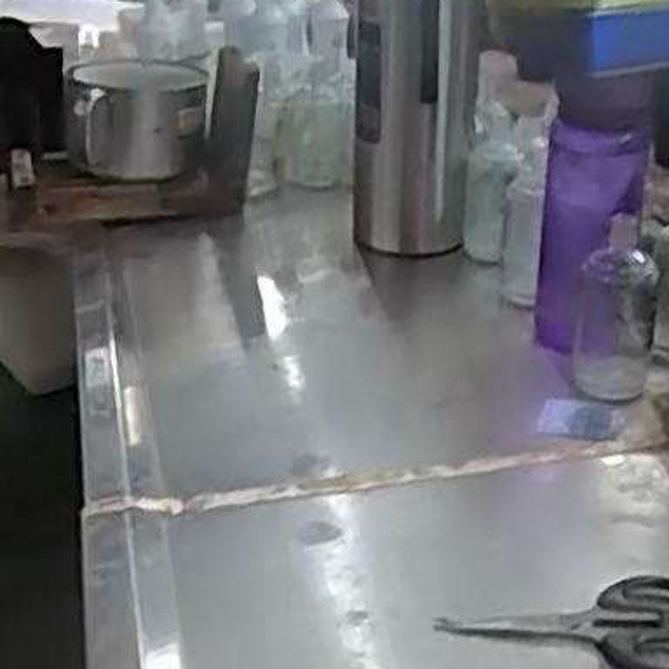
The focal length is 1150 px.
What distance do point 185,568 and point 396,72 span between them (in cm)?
50.4

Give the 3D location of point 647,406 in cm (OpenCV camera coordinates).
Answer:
(21.3, 4.9, 78.2)

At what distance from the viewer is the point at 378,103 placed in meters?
0.99

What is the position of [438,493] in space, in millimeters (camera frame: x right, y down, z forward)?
(61, 93, 684)

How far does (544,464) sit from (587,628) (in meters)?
0.15

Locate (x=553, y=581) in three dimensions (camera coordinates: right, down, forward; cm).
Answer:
(11.4, 12.8, 60.6)

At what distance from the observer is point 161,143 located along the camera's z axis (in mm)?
1066

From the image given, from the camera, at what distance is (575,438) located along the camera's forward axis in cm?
74.4

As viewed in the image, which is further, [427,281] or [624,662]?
[427,281]

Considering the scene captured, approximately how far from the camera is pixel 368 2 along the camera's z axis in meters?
0.97

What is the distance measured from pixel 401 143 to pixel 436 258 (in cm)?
10.6

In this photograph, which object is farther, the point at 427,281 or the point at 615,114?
the point at 427,281

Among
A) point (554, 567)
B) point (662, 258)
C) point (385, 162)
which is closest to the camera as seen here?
point (554, 567)

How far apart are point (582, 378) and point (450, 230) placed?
253 millimetres

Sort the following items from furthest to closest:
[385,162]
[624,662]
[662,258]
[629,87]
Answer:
[385,162], [662,258], [629,87], [624,662]

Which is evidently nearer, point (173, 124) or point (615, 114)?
point (615, 114)

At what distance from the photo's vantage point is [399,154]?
997 mm

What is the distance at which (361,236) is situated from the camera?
41.53 inches

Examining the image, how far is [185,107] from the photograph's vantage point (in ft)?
3.54

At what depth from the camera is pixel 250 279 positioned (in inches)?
40.36

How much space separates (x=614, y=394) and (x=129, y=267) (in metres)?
0.44

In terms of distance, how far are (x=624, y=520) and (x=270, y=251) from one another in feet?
1.88

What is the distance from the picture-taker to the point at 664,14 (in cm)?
54.4
